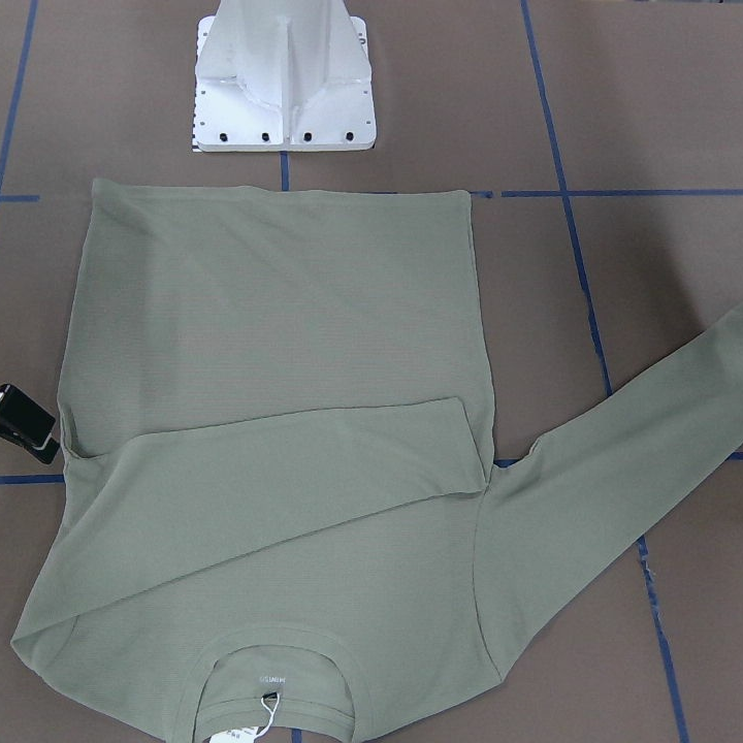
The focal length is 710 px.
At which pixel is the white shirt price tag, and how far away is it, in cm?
(239, 734), 71.6 cm
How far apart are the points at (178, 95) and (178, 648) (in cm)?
78.1
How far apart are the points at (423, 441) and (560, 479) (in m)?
0.164
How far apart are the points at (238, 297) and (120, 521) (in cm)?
31.4
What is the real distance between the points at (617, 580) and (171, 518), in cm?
50.5
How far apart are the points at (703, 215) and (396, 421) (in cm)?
55.8
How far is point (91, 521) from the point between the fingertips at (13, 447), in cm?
14.6
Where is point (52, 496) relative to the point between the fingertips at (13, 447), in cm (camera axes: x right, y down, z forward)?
-1.9, 7.0, 13.8
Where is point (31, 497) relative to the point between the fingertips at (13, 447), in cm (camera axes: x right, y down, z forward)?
-4.2, 7.1, 13.7
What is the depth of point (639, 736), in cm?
72.6
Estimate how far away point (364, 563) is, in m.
0.790
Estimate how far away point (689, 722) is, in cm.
74.0
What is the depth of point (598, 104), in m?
1.102
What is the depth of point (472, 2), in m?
1.180
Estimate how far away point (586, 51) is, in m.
1.144
